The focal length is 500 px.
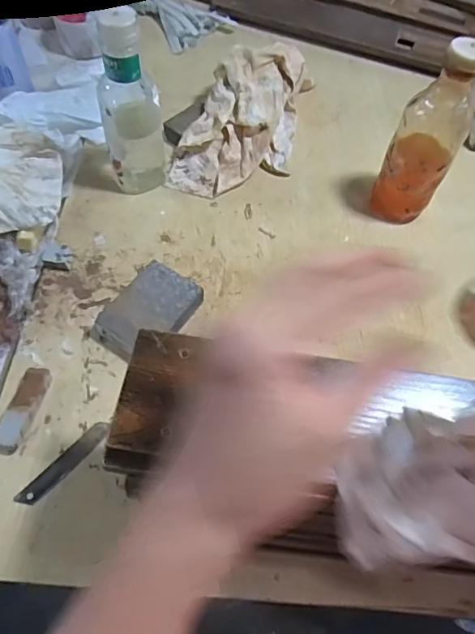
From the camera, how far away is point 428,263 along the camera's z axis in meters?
0.604

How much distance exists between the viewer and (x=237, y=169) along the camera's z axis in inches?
25.43

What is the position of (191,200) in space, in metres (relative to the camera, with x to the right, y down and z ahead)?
(-0.057, -0.146, 0.629)

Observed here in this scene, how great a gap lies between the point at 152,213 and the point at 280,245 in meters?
0.161

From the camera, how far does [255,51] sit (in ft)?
2.123

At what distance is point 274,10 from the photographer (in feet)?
2.767

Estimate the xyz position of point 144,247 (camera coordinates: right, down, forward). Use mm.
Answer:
(-109, -81, 591)

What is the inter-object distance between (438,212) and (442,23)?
41.3 cm

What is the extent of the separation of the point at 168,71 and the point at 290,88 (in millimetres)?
216

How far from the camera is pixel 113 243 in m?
0.590

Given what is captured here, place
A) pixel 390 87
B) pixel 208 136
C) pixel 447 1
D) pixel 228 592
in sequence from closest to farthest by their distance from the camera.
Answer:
pixel 228 592 < pixel 208 136 < pixel 390 87 < pixel 447 1

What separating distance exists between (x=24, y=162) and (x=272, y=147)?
12.25 inches

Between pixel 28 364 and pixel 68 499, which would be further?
pixel 28 364

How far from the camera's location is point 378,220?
629 mm

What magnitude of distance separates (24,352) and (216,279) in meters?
0.216

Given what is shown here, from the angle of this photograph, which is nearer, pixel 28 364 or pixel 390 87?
pixel 28 364

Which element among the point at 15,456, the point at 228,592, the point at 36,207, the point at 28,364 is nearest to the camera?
the point at 228,592

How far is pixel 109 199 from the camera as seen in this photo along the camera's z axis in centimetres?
62.5

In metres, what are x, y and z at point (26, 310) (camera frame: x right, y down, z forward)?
(-0.224, -0.007, 0.534)

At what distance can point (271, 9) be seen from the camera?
845 mm

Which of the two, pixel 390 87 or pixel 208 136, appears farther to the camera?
pixel 390 87

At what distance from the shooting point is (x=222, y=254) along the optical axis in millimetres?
594

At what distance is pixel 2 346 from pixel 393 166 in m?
0.470
